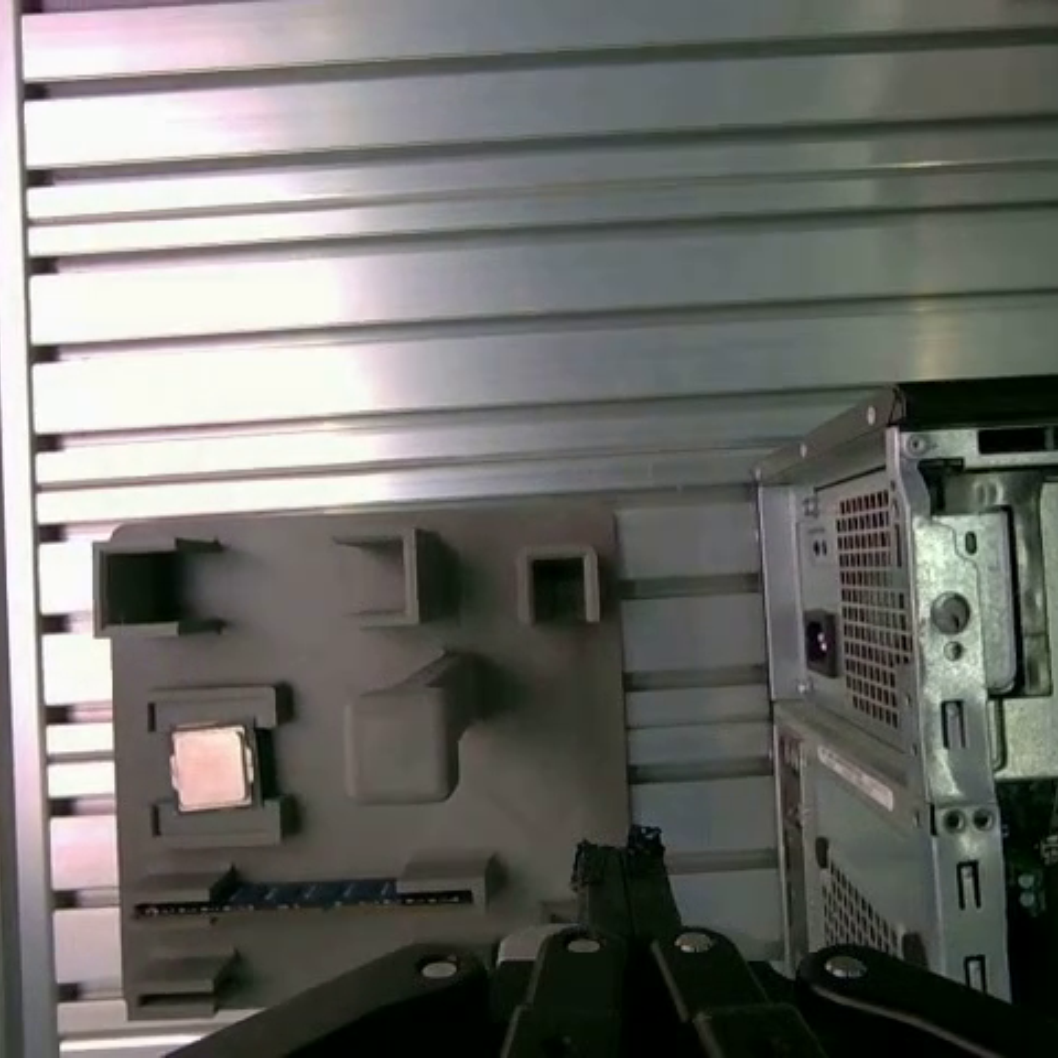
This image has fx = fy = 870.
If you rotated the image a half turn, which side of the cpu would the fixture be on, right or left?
left

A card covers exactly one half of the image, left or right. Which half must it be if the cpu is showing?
right

